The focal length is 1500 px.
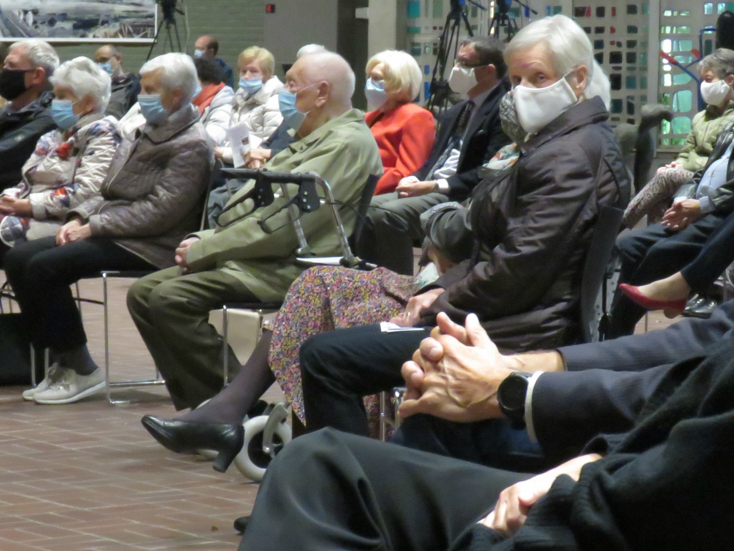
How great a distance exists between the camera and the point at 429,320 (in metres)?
3.71

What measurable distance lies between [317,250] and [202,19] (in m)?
12.3

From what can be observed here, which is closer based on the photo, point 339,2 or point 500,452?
point 500,452

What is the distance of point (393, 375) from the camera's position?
11.6ft

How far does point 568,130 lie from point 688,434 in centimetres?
226

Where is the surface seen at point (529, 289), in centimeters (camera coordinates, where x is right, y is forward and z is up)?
(39, 357, -3)

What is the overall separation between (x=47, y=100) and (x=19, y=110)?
13 centimetres

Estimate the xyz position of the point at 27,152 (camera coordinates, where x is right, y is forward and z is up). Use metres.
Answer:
(-1.47, 6.55, 0.53)

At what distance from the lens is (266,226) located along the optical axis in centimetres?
503

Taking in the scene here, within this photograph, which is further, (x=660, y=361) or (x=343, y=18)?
(x=343, y=18)

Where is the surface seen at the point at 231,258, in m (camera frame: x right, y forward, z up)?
(-0.46, 5.14, 0.06)

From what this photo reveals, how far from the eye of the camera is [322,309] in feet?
13.3

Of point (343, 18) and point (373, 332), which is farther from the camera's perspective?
point (343, 18)

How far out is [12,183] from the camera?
21.6 feet

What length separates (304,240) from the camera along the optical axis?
194 inches

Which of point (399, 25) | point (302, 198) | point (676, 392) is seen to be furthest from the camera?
point (399, 25)

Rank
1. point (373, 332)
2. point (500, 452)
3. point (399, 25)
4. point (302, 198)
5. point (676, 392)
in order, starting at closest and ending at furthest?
1. point (676, 392)
2. point (500, 452)
3. point (373, 332)
4. point (302, 198)
5. point (399, 25)

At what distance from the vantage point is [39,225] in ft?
20.3

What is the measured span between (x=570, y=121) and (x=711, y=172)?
1989mm

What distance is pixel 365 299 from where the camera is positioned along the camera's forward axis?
4060 millimetres

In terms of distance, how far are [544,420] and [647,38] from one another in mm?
11157

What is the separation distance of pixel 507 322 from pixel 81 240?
2.73 m

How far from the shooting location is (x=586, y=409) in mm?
2100
